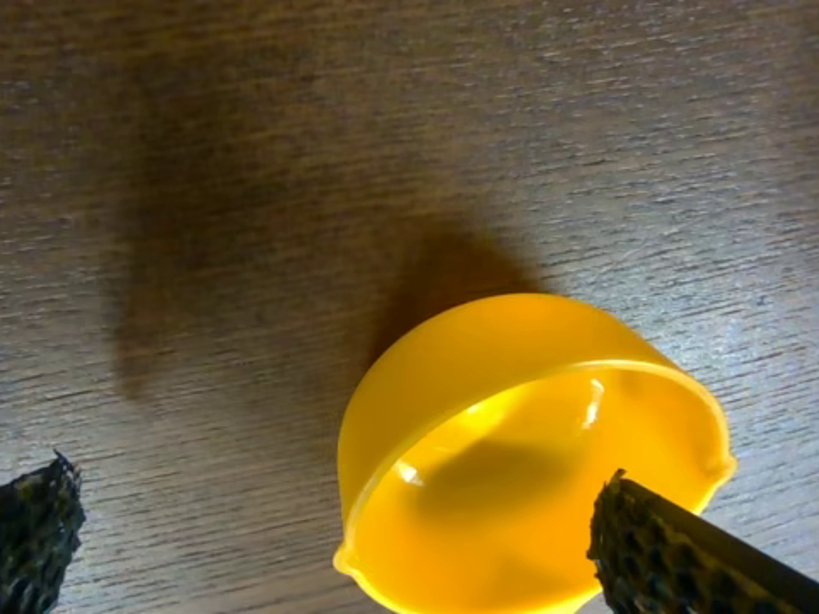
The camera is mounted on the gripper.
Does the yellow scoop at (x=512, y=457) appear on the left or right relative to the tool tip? Should be right.
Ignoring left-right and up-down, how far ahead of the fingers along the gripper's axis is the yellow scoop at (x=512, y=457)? About 1.0 inches.
